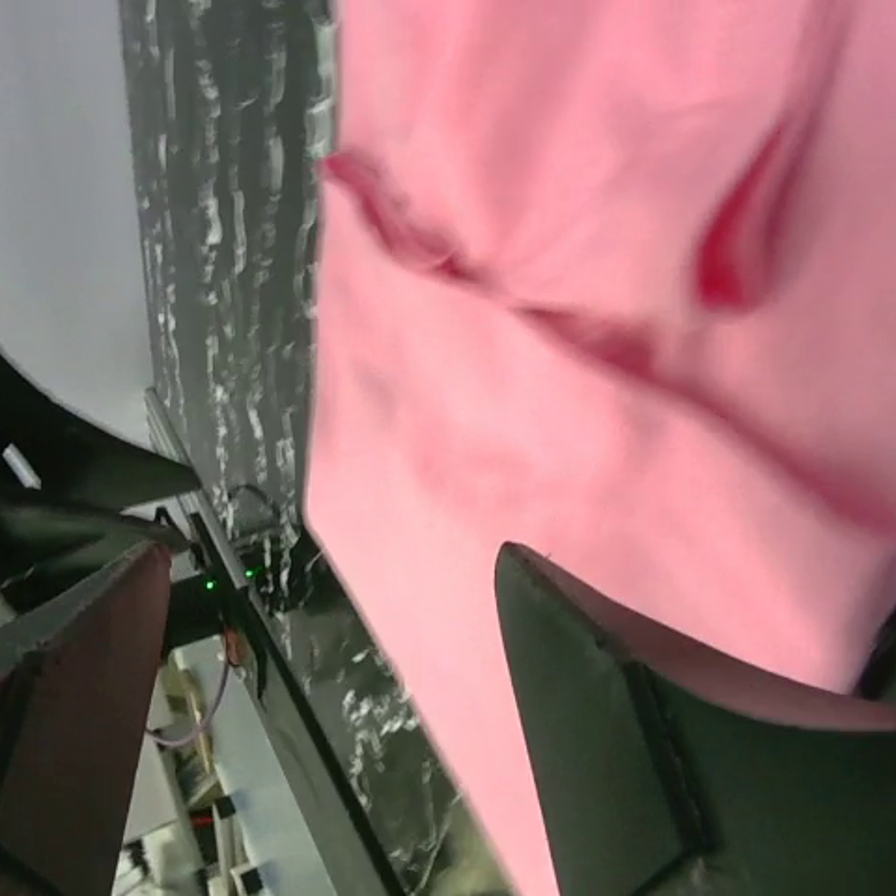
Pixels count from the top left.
How far to the left or right of where the gripper is pointing is the pink cloth seen at [624, 325]? (Unit: millimeters) Reply in plain English.
Answer:
Compared with the fingertips, the pink cloth seen at [624, 325] sits off to the side by 70 mm right.
Tell me how much farther the gripper must advance to line up with the pink cloth seen at [624, 325]. (Unit: millimeters) Reply in plain English.
Answer:
The forward offset of the pink cloth seen at [624, 325] from the gripper's fingertips along the tool axis is 55 mm.
